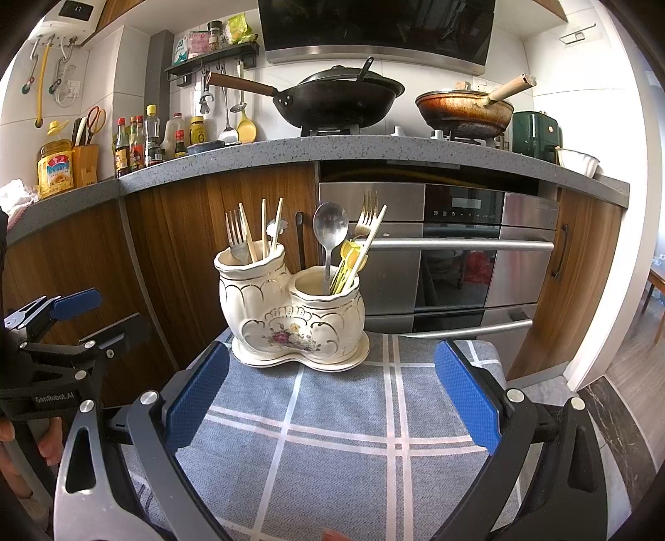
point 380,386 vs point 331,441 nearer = Point 331,441
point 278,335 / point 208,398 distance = 19.9 centimetres
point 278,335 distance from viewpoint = 28.4 centimetres
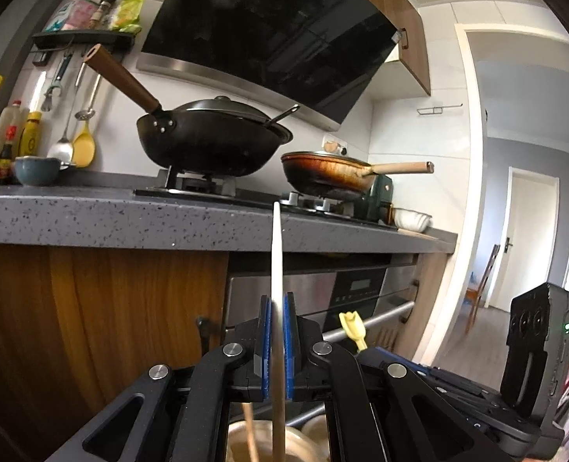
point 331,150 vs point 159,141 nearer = Point 159,141
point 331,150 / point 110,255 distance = 70.4 centimetres
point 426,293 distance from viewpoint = 79.5 centimetres
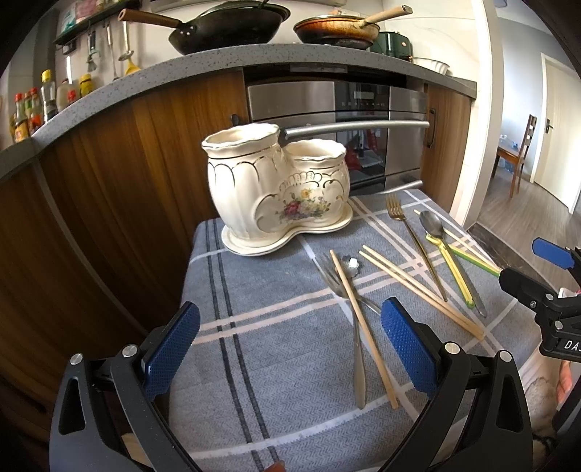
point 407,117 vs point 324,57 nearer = Point 324,57
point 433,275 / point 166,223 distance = 48.8 centimetres
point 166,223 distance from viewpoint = 42.7 centimetres
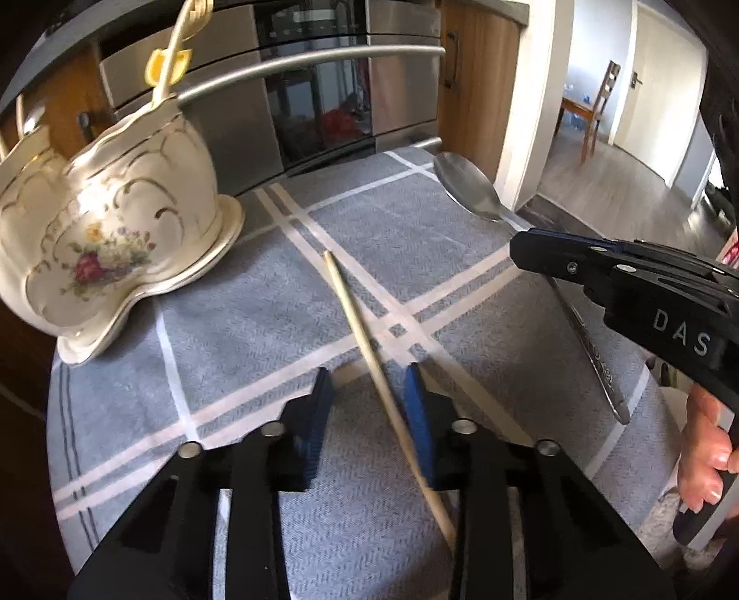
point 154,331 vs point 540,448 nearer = Point 540,448
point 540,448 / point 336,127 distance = 49.8 centimetres
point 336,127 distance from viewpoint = 41.1 centimetres
